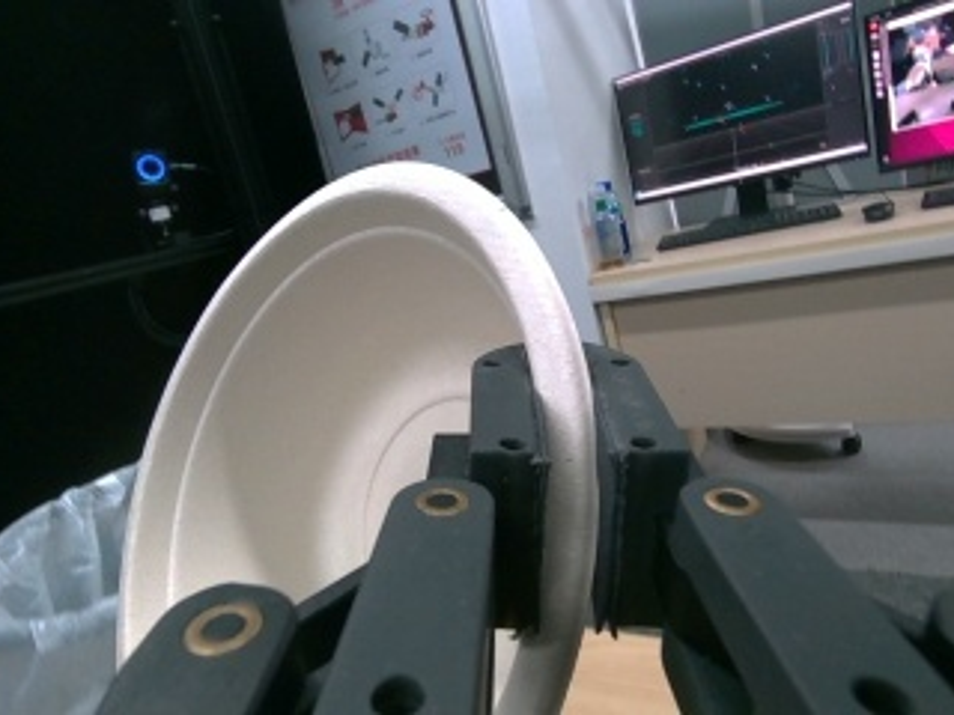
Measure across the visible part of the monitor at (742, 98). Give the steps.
Physical size ~ 35.5 cm
Endpoints: (723, 42), (769, 178)
Size in pixels = sqrt((769 - 723)**2 + (178 - 42)**2) = 144 px
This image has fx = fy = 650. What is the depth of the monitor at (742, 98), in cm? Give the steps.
Distance = focal length * physical size / size in pixels = 650 * 35.5 / 144 = 160.2 cm
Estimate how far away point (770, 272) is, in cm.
133.0
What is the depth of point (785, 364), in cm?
139.9
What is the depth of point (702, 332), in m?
1.470
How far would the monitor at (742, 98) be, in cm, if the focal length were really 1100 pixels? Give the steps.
Distance = focal length * physical size / size in pixels = 1100 * 35.5 / 144 = 271.2 cm
